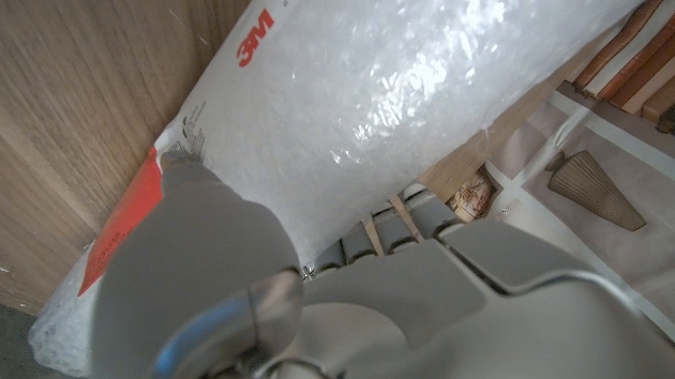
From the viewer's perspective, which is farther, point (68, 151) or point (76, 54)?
point (68, 151)

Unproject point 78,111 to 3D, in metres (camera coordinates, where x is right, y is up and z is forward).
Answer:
(-0.162, 0.045, 0.147)

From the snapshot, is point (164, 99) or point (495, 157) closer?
point (164, 99)

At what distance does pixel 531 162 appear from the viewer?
45.3 cm

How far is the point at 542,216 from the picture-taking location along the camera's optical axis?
0.455 m

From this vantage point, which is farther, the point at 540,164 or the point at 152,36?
the point at 540,164

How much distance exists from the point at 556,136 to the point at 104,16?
56.8 centimetres

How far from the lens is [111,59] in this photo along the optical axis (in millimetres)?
135

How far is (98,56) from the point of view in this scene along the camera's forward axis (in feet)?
0.433

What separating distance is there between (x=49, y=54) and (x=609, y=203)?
2.041 ft

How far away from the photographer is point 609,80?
35.0cm

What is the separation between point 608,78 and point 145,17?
53.7 cm

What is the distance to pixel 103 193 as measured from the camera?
0.194 m

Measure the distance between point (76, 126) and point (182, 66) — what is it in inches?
3.06

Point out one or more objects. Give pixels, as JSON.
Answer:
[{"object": "wrap", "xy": [371, 94]}]

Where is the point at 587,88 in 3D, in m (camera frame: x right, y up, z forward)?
(0.374, 0.139, 0.371)

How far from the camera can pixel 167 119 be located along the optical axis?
173 mm

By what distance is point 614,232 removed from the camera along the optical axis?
374 mm
